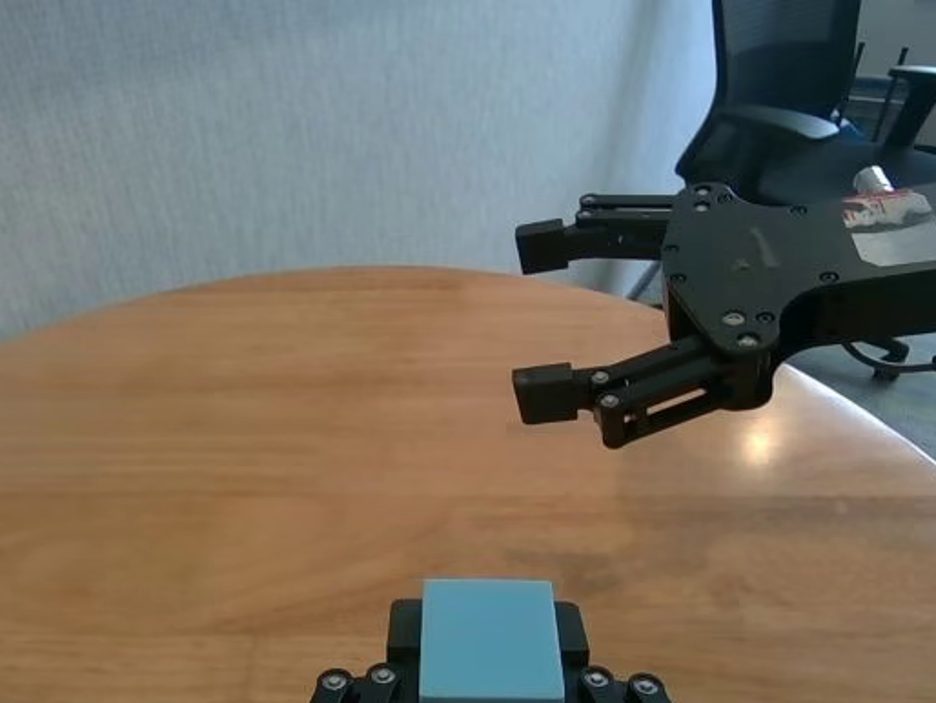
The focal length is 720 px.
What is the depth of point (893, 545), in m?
0.298
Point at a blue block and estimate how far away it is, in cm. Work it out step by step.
Position in the image: (490, 654)
Edge pixels: (421, 670), (561, 670)
Size in pixels = 561 − 421 = 140 px
Actual size ≈ 2.8 cm
Depth = focal length × actual size / size in pixels = 720 × 2.8 / 140 = 14.4 cm
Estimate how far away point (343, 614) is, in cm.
27.6
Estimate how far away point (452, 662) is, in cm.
14.6
